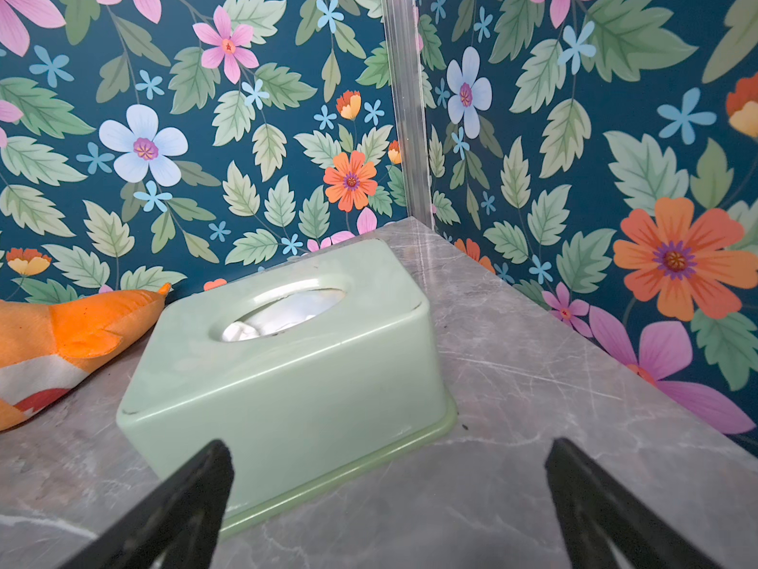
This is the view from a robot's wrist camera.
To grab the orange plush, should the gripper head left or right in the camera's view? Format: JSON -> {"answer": "left"}
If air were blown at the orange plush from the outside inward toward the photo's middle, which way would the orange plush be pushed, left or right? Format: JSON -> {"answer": "right"}
